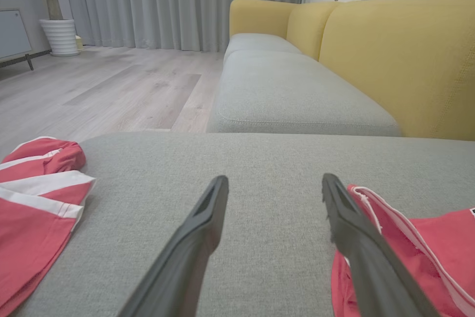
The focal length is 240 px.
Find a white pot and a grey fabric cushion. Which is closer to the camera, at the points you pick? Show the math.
White pot: at (58, 28), depth: about 243.7 cm
Grey fabric cushion: at (283, 95), depth: about 71.2 cm
Compare the depths: 71.2 < 243.7
Answer: grey fabric cushion
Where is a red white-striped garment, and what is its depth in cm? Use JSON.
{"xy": [21, 214], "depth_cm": 21.6}
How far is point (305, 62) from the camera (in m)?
1.243
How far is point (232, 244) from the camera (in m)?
0.236
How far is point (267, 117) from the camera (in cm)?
62.8
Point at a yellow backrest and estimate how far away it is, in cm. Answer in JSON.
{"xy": [449, 57], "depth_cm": 59.1}
